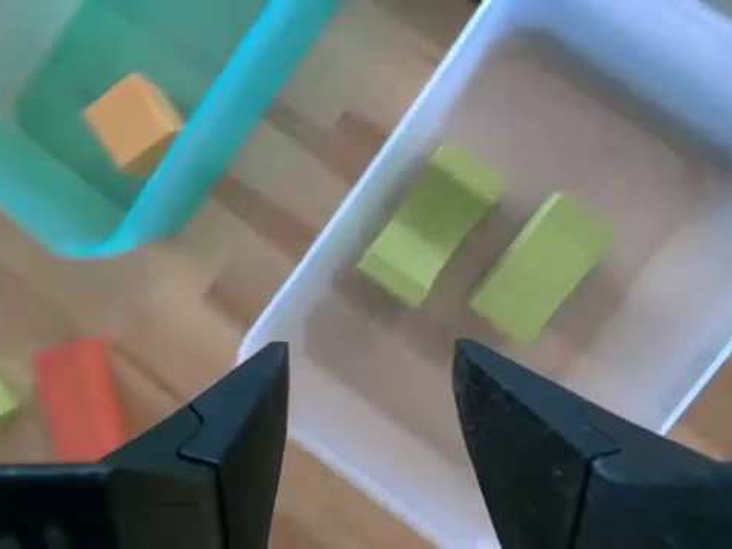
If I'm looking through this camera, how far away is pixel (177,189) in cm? 18.9 centimeters
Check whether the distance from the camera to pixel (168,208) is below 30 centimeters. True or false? true
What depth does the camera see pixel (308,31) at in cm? 20.9 centimeters
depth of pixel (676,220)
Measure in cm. 22.4 centimeters
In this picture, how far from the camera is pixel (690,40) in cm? 17.7 centimeters
